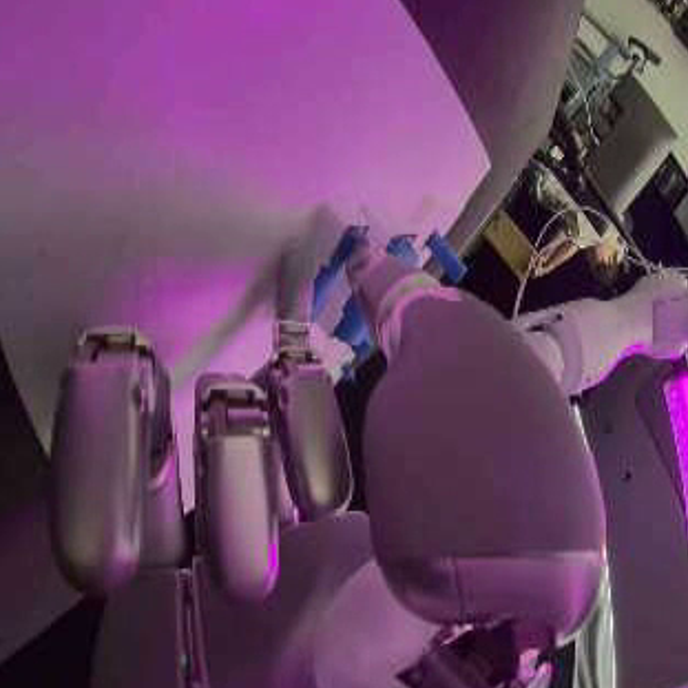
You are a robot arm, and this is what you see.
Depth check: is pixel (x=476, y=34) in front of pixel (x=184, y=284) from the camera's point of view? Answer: no
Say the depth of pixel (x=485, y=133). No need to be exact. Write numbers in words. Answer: twenty-one centimetres
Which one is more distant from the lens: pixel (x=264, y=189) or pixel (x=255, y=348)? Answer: pixel (x=255, y=348)
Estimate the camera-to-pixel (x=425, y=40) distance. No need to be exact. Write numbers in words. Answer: nine centimetres
